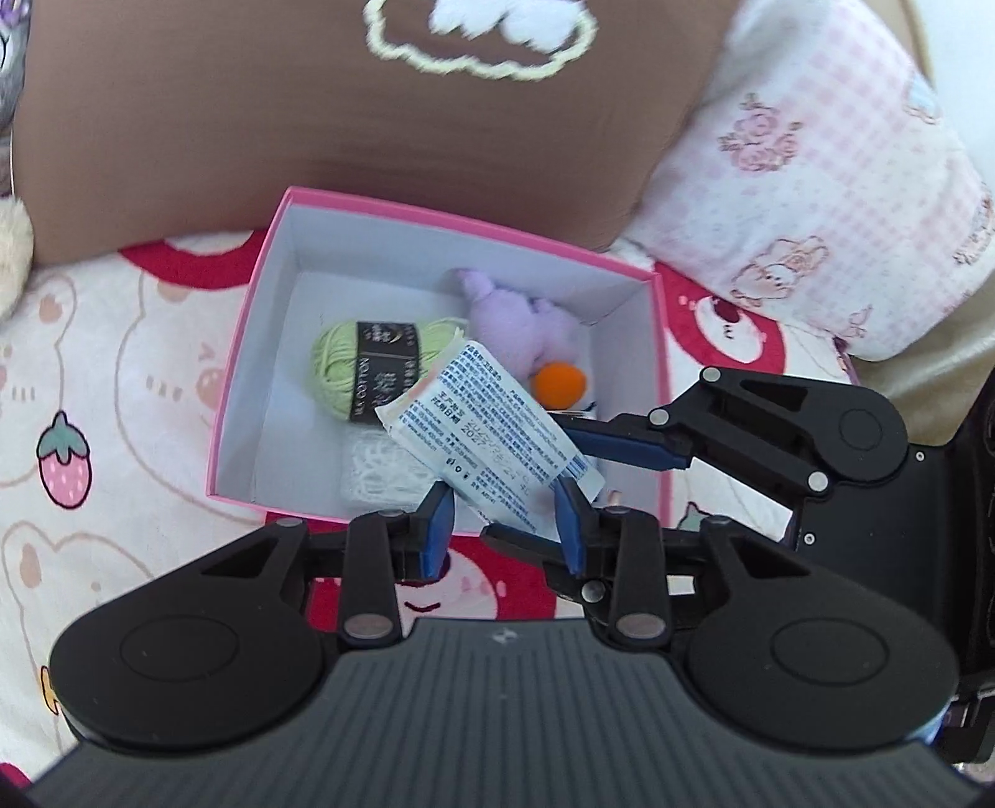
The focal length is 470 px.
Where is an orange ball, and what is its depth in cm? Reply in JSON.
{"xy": [559, 385], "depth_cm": 37.1}
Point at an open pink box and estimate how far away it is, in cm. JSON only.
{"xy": [245, 348], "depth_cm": 25.0}
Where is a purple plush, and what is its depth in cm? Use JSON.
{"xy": [516, 323], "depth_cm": 36.5}
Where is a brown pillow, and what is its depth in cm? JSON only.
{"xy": [373, 124], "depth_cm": 28.5}
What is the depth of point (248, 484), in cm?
28.9
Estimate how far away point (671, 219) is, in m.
0.431
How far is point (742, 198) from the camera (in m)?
0.389
